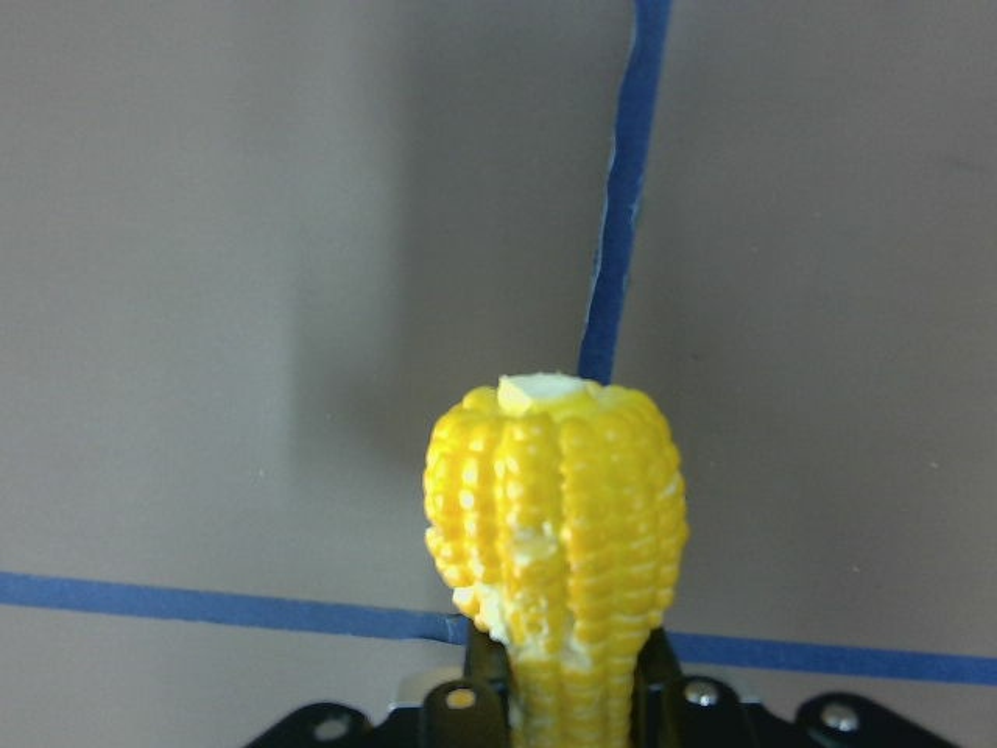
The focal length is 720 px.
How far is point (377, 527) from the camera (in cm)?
20.8
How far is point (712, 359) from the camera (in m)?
0.205
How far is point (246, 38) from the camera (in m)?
0.184
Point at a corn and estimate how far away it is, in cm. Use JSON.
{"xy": [552, 482], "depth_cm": 12.4}
